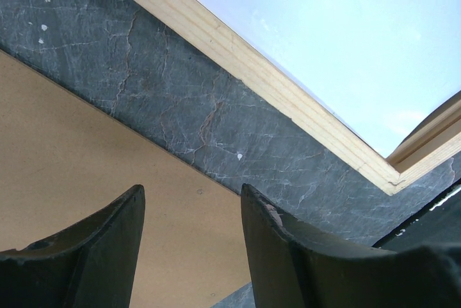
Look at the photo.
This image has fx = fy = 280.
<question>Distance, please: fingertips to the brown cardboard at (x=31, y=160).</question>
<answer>Approximately 111mm.</answer>
